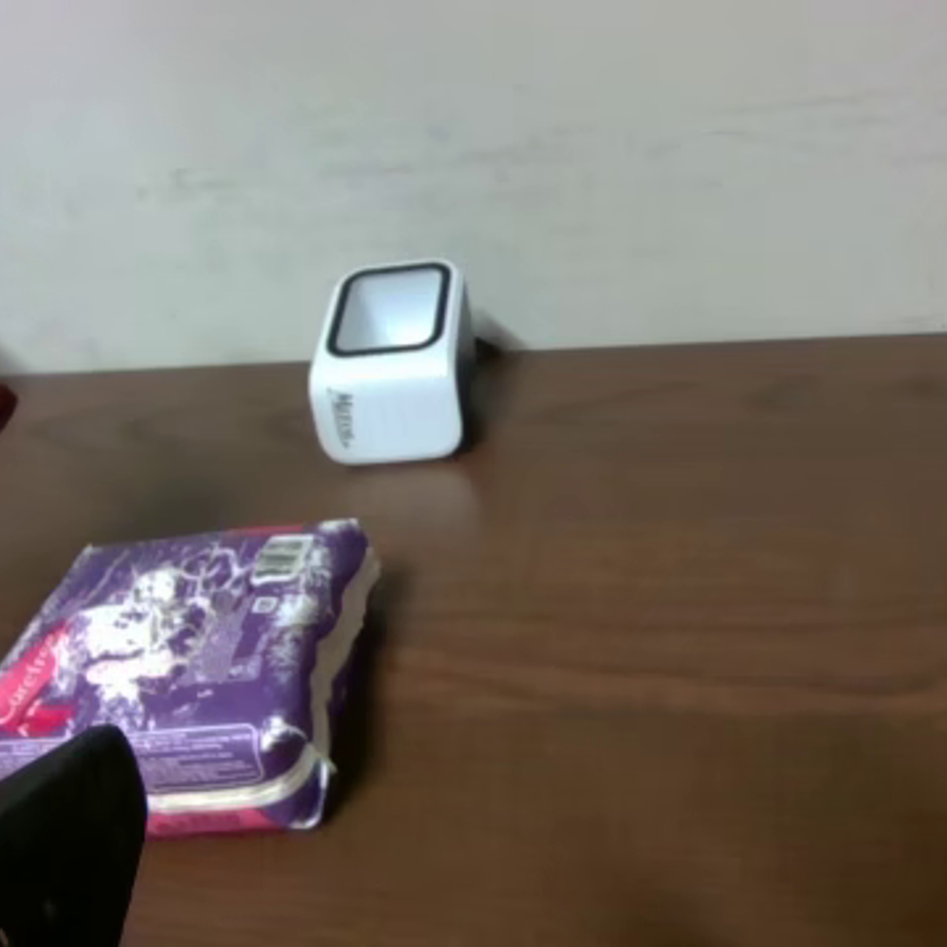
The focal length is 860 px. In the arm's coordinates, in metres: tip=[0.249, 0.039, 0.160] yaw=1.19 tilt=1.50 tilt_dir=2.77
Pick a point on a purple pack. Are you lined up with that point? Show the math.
Purple pack: pixel (190, 635)
Where the gripper would land if lowered straight down: below the picture
Error right in the picture ≈ -0.142 m
Error up in the picture ≈ 0.171 m
Picture right, in the arm's axes = (cos(yaw), sin(yaw)) = (cos(1.19), sin(1.19)) = (0.372, 0.928)
Picture up, in the arm's axes = (-sin(yaw), cos(yaw)) = (-0.928, 0.372)
Move = error right · picture right + error up · picture up = -0.142 · (0.372, 0.928) + 0.171 · (-0.928, 0.372) = (-0.212, -0.068) m
Goal = tip + move = (0.249, 0.039) + (-0.212, -0.068) = (0.037, -0.029) m
Length of the move = √((-0.212)² + (-0.068)²) = 0.223 m
Lined up (within 0.02 m)? 0.223 ≥ 0.02, so no
